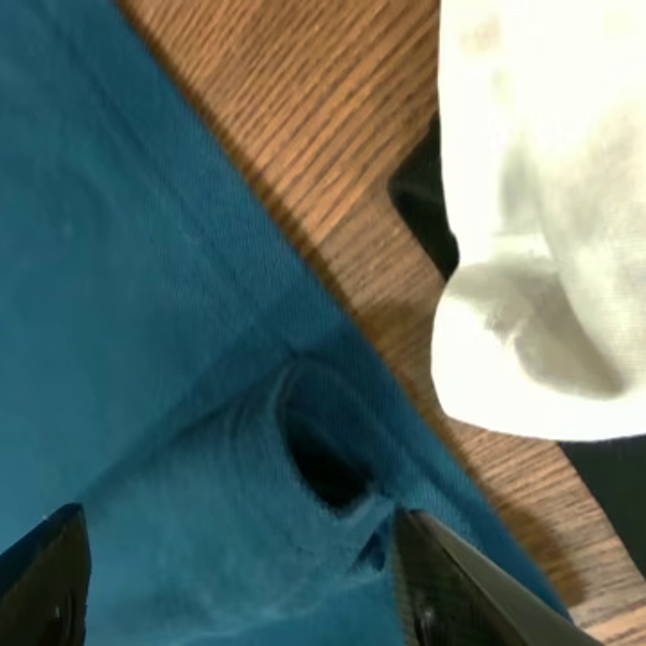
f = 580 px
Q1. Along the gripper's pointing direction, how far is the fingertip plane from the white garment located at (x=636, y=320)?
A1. 0.4 inches

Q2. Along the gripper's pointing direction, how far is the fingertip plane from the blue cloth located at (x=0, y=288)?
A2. 4.7 inches

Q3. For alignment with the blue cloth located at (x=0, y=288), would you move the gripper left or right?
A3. left

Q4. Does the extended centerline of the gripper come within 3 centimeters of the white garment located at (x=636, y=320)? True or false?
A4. false

